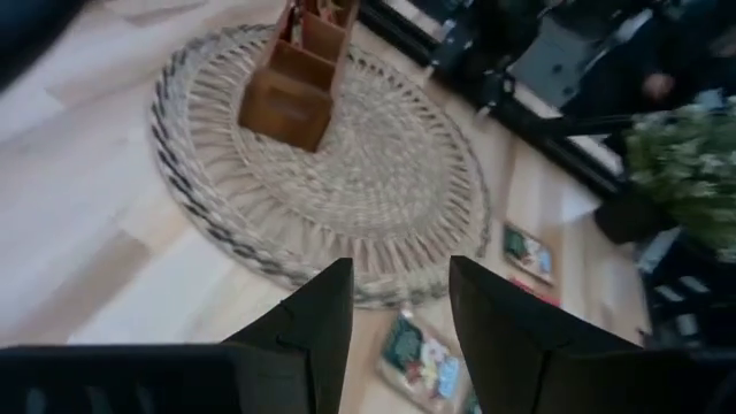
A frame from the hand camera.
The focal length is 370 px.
Question: So how far away from us is the spot at pixel 33,60 in this picture?
Answer: 29.4 centimetres.

Question: How far away does the spot at pixel 175,68 sit from the point where this was shot?
Answer: 35.0 centimetres.

Question: Is the spot at pixel 579,227 more in the foreground than the spot at pixel 366,174? Reply YES or NO.
Answer: NO.

Question: I need to know which is nearer the camera, the spot at pixel 648,225 or the spot at pixel 30,199.
Answer: The spot at pixel 30,199.

